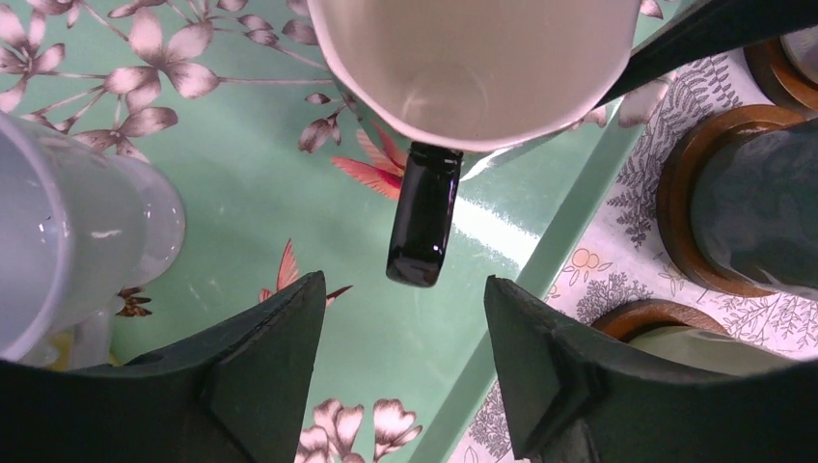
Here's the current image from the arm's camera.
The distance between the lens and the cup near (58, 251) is 11.0 cm.
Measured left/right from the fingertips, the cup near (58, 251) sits 9.2 cm left.
